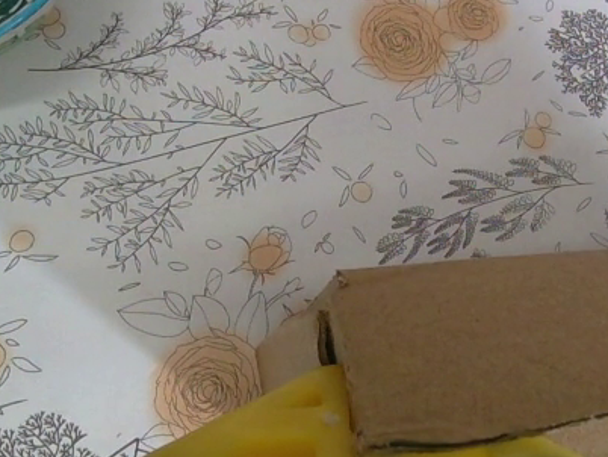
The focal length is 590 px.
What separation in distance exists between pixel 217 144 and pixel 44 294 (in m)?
0.085

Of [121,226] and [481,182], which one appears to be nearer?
[121,226]

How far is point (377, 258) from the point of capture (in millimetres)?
245

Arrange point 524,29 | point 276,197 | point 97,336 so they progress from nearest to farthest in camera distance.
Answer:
1. point 97,336
2. point 276,197
3. point 524,29

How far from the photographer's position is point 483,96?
269 millimetres

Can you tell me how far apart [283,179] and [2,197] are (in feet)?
0.350

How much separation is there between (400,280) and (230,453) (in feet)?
0.148

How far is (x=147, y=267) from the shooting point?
23.1 cm

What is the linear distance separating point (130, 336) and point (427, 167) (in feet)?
0.457

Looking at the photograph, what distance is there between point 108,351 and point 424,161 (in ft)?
0.488

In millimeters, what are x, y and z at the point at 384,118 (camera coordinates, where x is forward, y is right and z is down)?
(259, 36, -49)

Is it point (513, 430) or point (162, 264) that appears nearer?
point (513, 430)

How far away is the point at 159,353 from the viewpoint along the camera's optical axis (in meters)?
0.225

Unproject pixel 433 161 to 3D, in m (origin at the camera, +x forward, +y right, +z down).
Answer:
(0.258, 0.058, -0.030)

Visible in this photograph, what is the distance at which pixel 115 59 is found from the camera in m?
0.246

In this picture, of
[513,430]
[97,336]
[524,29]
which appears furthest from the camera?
[524,29]

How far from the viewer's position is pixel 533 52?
0.912 ft

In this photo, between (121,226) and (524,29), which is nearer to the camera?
(121,226)

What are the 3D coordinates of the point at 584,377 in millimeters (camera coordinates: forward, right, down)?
(87, 42, 22)

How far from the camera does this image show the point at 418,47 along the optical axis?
269mm

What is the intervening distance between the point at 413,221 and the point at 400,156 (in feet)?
0.097

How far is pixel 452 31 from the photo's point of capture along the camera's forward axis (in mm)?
274

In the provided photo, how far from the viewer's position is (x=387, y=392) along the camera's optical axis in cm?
8.1
